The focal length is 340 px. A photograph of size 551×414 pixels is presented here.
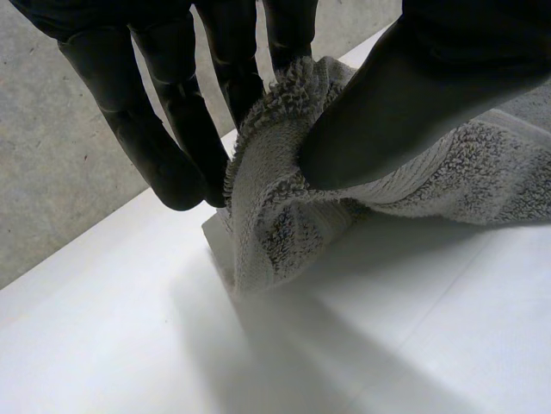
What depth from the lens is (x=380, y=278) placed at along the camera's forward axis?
0.684ft

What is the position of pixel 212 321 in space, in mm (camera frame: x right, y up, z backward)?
(-47, -82, -247)

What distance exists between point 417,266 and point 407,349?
55 millimetres

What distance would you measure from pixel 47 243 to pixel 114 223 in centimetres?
12.4

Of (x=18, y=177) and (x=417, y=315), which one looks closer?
(x=417, y=315)

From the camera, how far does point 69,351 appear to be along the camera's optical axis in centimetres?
30.0

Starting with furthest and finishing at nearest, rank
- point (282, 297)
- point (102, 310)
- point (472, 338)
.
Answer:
point (102, 310) > point (282, 297) > point (472, 338)

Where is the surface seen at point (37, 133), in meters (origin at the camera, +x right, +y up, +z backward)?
(-0.365, 0.117, -0.512)

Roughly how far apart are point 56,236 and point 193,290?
39.5 cm

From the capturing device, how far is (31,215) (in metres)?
0.530

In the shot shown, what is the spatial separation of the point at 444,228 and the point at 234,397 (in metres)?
0.164

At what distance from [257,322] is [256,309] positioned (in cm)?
1.1

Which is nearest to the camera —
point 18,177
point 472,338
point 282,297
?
point 472,338

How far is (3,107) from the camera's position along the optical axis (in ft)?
1.590

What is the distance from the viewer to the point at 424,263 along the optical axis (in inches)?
7.98

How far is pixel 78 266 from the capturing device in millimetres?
455

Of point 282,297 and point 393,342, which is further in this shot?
point 282,297

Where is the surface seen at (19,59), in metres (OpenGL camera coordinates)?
(-0.369, 0.215, -0.482)

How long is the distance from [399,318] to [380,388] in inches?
1.52

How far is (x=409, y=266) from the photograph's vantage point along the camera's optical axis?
0.206m

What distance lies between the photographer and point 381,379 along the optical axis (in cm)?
16.0

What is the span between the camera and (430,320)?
0.566ft

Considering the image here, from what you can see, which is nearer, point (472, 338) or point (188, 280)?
point (472, 338)
